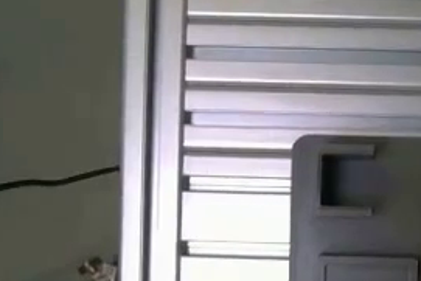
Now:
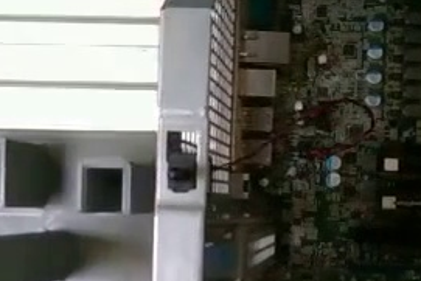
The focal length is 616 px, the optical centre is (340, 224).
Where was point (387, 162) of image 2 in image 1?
out of view
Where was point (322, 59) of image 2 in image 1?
out of view
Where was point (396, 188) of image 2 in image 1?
out of view
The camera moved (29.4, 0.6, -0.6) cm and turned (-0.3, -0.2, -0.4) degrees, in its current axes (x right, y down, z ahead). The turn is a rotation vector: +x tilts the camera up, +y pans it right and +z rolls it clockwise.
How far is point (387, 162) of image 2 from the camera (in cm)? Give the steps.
Match in image 1: out of view, so can't triangulate
Depth ≈ 32.9 cm
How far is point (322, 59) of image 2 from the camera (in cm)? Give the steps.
Match in image 1: out of view, so can't triangulate
Depth ≈ 34.2 cm
